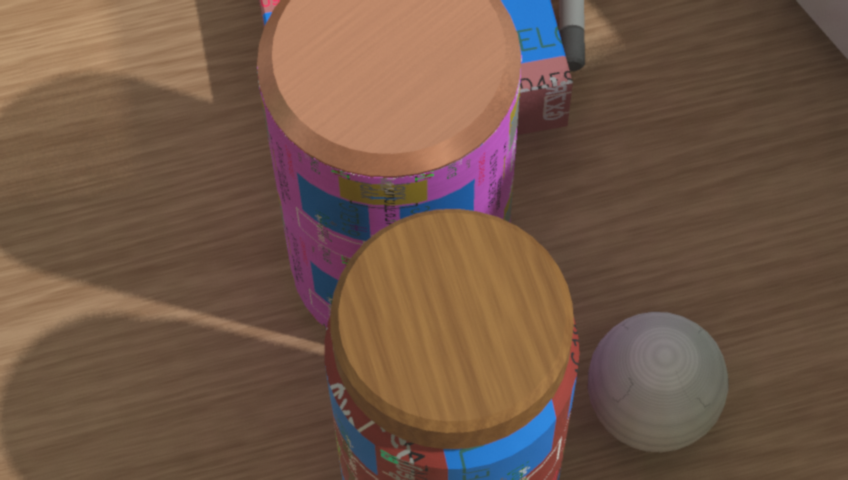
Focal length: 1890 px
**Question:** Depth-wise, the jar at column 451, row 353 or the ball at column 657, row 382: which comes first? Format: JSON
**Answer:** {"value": "jar"}

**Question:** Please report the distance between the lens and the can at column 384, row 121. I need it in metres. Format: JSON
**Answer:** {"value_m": 0.459}

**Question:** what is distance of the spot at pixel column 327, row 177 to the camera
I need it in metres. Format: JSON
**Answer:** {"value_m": 0.466}

